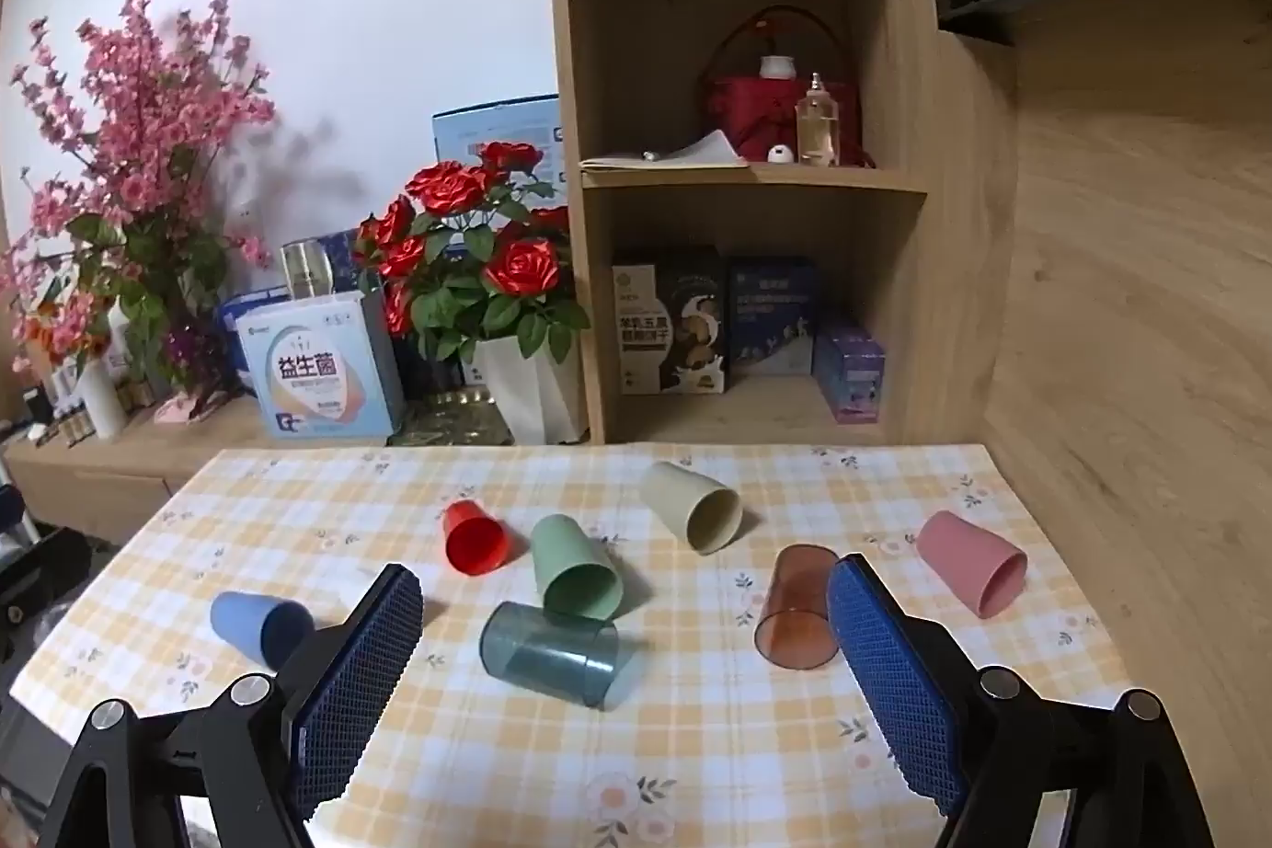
Q: If this photo were mirrored left-to-right, would the red cup located at [478, 544] then appear to the right of the brown cup located at [795, 636]?
A: Yes.
Q: From the camera's view, does putting your hand on the left side of the red cup located at [478, 544] and pushing move the red cup located at [478, 544] toward the beige cup located at [698, 508]?
A: Yes.
Q: Reading the picture upward from its lower edge, which comes last, the beige cup located at [698, 508] or the brown cup located at [795, 636]?
A: The beige cup.
Q: To move the view from the light green cup located at [575, 557] over to the brown cup located at [795, 636], should the frame pan left or right?
A: Right.
